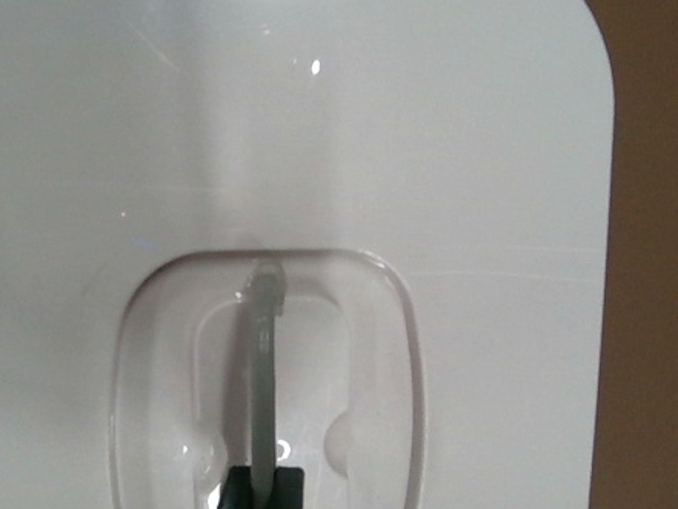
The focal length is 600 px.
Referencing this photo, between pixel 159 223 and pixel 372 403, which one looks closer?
pixel 159 223

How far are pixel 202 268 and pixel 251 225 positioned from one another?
0.02 m

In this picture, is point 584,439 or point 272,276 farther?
point 584,439

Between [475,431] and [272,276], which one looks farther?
[475,431]

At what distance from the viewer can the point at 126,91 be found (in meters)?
0.18

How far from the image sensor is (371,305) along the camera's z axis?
211 millimetres

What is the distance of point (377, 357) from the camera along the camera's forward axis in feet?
0.70

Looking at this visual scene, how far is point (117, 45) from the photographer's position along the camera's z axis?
7.11 inches

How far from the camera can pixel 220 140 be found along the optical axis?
7.49 inches

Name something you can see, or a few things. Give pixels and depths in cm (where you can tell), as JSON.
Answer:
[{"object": "clear handle", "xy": [265, 369]}, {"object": "lid", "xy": [6, 231], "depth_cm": 17.8}]

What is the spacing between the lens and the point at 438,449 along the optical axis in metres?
0.22

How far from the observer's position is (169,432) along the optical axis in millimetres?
195

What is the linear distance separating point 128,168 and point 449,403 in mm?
138

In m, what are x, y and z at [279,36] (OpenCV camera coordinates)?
(-0.019, -0.068, 0.191)

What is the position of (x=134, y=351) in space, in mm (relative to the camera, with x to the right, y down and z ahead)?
(-68, 32, 192)

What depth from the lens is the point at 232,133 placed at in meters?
0.19

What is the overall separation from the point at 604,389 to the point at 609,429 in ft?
0.10

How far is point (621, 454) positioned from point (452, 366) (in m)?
0.27
